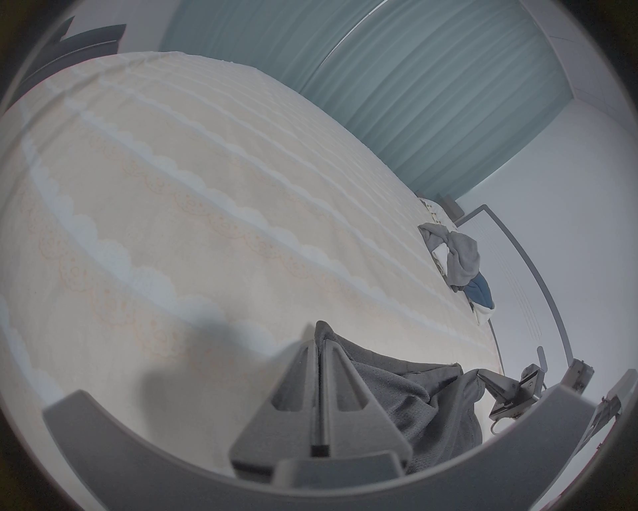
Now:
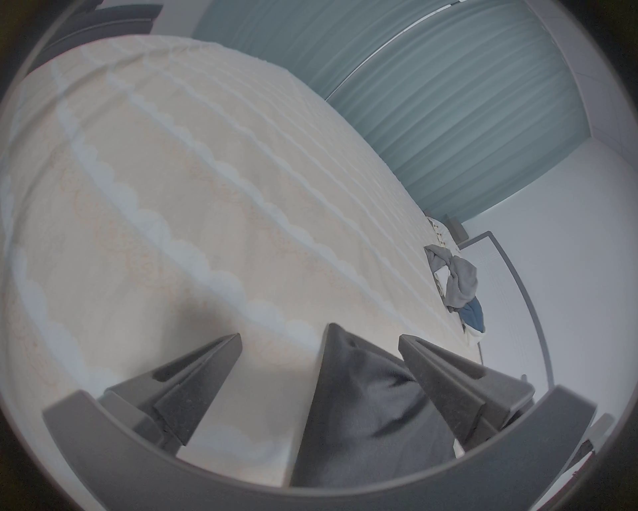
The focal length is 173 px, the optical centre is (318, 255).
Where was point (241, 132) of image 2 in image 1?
[188, 126]
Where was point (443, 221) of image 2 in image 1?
[436, 200]
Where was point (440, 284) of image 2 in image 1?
[440, 263]
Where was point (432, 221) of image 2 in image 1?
[424, 201]
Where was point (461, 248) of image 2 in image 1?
[458, 225]
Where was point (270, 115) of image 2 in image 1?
[226, 107]
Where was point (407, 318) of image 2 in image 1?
[404, 304]
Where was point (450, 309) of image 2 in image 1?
[454, 289]
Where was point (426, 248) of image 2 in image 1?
[420, 227]
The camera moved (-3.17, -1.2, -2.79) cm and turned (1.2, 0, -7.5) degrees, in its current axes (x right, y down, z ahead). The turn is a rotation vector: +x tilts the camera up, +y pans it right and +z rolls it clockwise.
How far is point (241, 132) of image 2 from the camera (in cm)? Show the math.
Same point in image 1: (188, 126)
Lens distortion: too large to triangulate
Depth ≈ 15.7 cm
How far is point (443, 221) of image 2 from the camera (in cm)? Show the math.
Same point in image 1: (436, 200)
Lens distortion: too large to triangulate
Depth ≈ 152.6 cm
